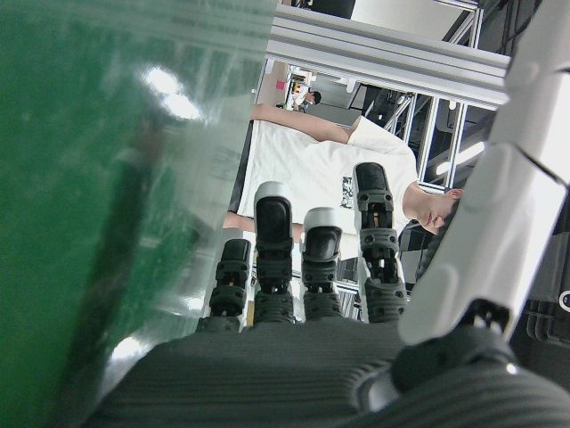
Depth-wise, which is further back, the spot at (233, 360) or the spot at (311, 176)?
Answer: The spot at (311, 176).
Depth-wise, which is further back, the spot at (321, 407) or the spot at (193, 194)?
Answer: The spot at (193, 194).
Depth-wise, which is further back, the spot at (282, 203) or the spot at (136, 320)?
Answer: The spot at (282, 203).
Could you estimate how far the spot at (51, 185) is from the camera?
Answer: About 71 mm.
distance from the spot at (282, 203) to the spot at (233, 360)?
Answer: About 96 mm.
